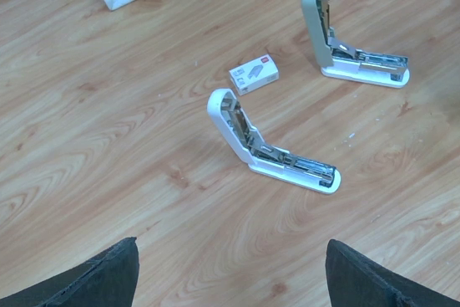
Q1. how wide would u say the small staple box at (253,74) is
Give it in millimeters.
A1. 33 mm.

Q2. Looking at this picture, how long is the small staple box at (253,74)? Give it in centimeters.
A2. 5.6 cm.

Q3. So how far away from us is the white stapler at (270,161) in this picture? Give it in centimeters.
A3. 39.2 cm.

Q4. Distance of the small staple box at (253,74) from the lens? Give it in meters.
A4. 0.440 m.

